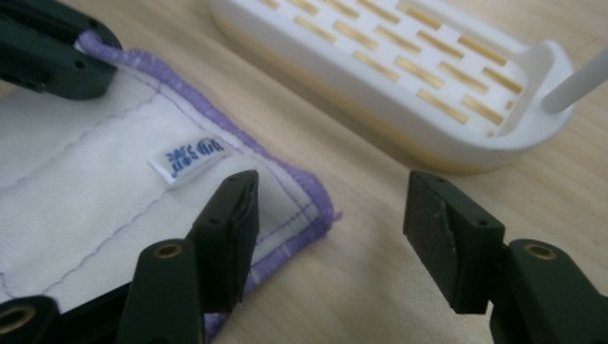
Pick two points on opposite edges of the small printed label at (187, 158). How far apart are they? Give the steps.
True span ≈ 2.6 cm
Opposite edges: (159, 173), (222, 142)
Span in pixels = √((222 − 159)² + (173 − 142)²) = 70 px
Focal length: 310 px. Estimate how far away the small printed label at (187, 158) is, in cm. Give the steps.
Depth = focal length × true span / span in pixels = 310 × 2.6 / 70 = 11.5 cm
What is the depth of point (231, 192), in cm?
8.0
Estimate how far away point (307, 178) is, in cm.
12.0
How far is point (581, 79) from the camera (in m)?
0.09
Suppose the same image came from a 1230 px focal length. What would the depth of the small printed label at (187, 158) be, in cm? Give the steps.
Depth = focal length × true span / span in pixels = 1230 × 2.6 / 70 = 45.7 cm
